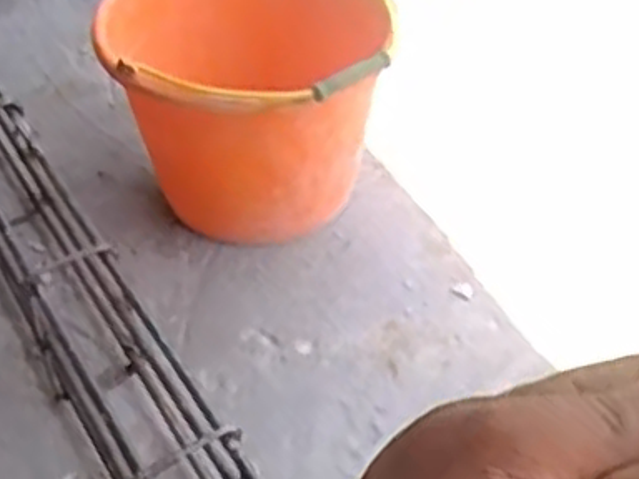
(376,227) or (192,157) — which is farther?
(376,227)

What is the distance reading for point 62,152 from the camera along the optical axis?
48.14 inches

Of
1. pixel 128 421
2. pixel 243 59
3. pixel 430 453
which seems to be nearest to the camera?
pixel 430 453

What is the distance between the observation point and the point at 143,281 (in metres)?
1.021

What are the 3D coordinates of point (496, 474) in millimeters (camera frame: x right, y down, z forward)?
(37, 50, 215)

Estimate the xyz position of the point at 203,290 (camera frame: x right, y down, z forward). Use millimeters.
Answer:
(-116, 51, 1007)

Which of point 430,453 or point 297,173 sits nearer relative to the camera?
point 430,453

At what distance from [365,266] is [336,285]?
0.124 ft

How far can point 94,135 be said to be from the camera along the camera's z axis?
4.045 feet

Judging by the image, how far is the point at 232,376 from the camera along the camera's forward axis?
94.6 centimetres

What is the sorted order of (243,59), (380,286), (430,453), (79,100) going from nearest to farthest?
(430,453) < (380,286) < (243,59) < (79,100)

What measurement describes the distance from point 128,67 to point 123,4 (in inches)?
6.42

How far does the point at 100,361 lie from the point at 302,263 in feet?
0.751

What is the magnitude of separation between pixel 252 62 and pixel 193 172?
19.8cm

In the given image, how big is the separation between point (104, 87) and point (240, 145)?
0.483 meters

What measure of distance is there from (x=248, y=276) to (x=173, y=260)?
0.083 metres

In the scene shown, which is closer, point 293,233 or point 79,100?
point 293,233

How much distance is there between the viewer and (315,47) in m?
1.146

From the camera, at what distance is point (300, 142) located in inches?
36.36

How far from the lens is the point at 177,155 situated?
3.203 feet

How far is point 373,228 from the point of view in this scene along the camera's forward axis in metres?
1.067

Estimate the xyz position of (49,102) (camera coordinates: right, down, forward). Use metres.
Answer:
(-0.346, -0.176, 1.267)

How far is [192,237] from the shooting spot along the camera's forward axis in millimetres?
1056
